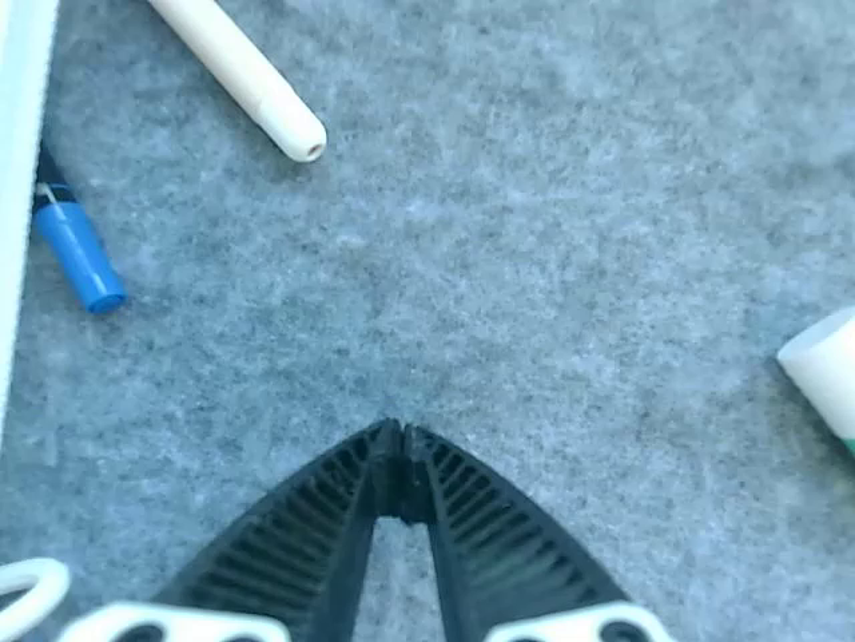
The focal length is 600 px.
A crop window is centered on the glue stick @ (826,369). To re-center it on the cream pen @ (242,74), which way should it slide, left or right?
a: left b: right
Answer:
a
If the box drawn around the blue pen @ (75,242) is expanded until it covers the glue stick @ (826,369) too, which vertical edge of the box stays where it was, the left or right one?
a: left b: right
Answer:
a
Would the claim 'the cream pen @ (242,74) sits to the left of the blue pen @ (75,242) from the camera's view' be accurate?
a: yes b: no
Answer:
b
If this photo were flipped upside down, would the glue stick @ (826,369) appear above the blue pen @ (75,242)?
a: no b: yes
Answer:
b
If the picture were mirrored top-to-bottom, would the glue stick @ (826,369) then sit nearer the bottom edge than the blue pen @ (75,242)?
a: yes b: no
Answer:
b
